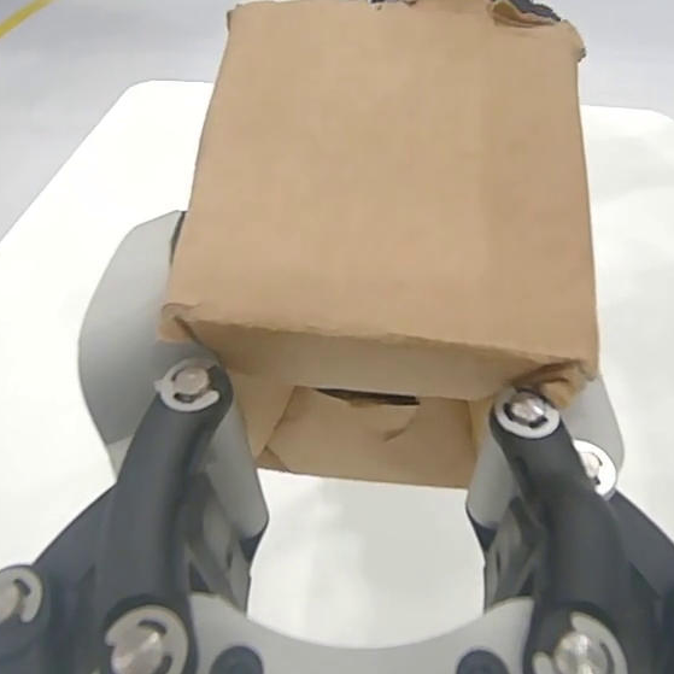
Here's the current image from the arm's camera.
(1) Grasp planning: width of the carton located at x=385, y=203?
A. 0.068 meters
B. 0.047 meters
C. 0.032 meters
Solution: A
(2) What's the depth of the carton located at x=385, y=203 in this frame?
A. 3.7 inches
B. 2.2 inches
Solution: A
